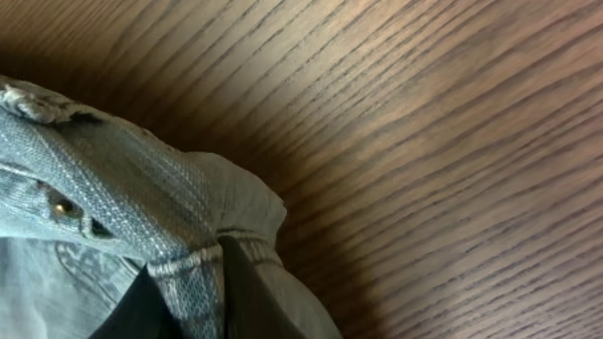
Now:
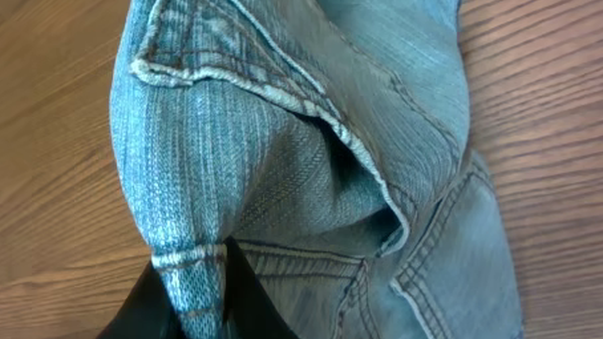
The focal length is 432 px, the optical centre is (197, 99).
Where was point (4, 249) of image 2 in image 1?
out of view
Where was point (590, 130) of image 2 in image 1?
[482, 77]
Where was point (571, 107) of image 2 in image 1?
[447, 46]
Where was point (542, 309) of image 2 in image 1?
out of view
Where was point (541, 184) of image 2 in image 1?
[438, 178]
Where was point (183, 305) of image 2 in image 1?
on the gripper
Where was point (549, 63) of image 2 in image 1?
out of view
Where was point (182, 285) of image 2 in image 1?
on the gripper
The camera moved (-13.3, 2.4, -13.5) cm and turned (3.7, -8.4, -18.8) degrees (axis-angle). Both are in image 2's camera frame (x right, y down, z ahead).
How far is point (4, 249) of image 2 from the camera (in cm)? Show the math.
In image 1: out of view, so can't triangulate
Depth by eye ~ 56.3 cm
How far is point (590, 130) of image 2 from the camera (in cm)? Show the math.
In image 1: (482, 77)
Lens distortion: small
Without the rotation = (482, 77) rotated by (-3.7, 8.4, 18.8) degrees = (570, 219)
Disparity in y = 219 - 130 = 89 px
Pixels from centre = 219 - 99 = 120 px
Depth = (focal length * move down - pixels from centre * move ahead) / disparity = (432 * 2.4 - 120 * (-13.5)) / 89 = (1036.8 - (-1620)) / 89 = 2656.8 / 89 = 29.9 cm
